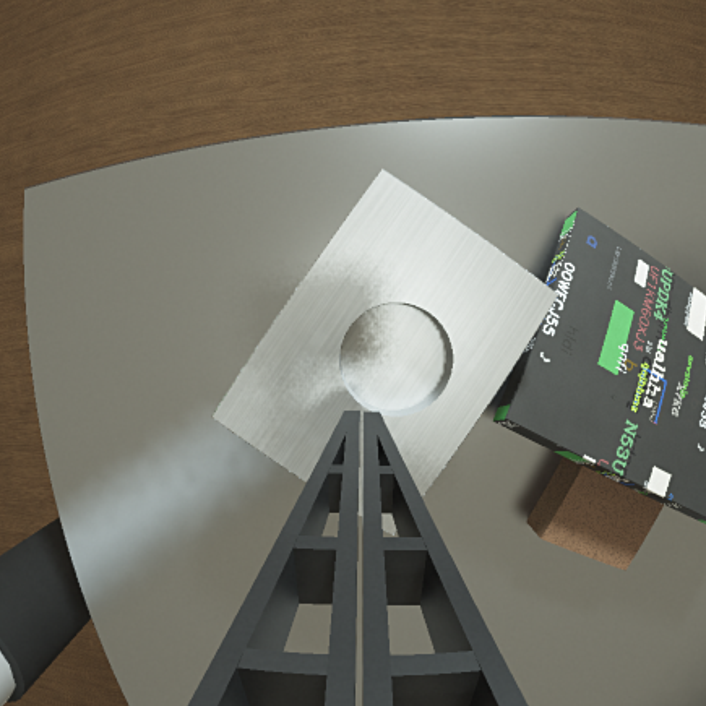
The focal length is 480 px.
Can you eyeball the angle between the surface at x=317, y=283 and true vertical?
About 90°.
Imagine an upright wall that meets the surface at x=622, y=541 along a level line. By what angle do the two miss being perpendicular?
About 0°.
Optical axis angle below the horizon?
About 86°.
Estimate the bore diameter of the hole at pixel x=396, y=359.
About 1.5 inches.
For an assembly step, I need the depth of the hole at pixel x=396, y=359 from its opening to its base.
About 0.5 inches.
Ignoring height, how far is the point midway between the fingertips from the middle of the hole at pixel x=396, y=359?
About 0.7 inches.
